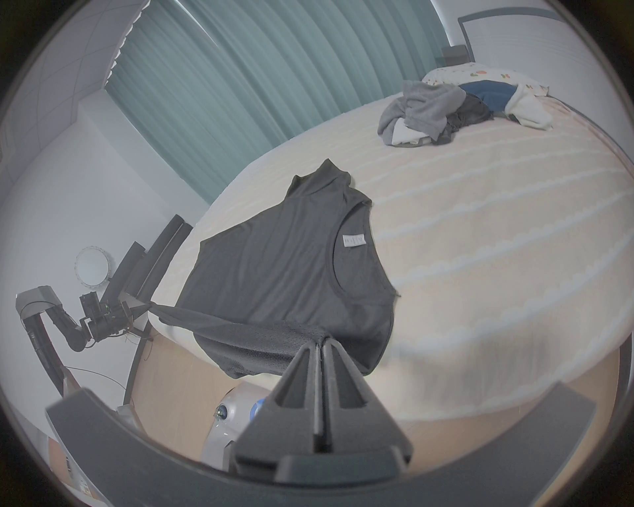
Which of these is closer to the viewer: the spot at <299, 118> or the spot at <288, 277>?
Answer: spot at <288, 277>
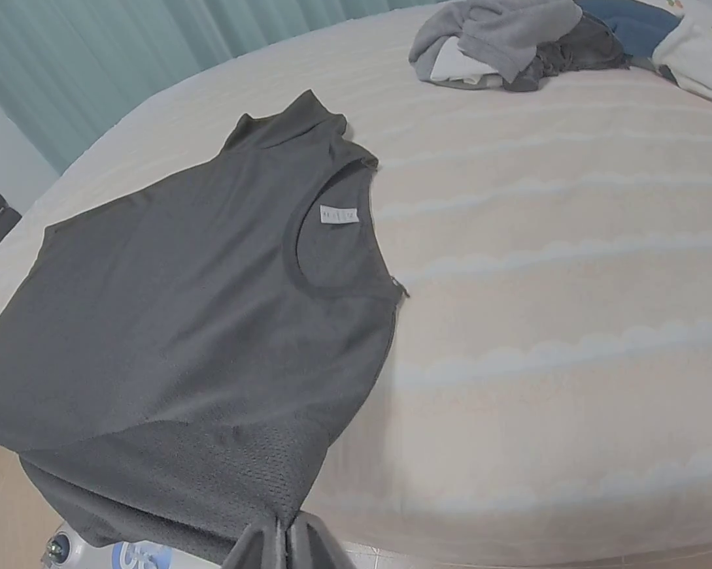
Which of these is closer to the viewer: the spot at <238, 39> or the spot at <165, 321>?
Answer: spot at <165, 321>
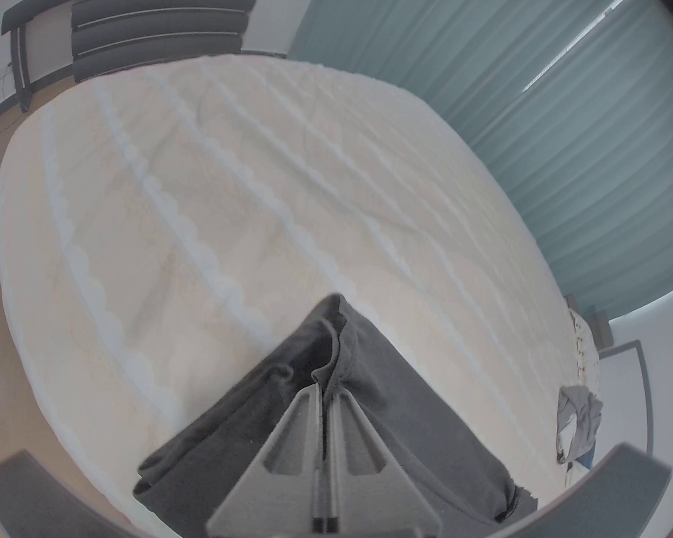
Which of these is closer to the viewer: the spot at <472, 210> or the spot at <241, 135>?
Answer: spot at <241, 135>
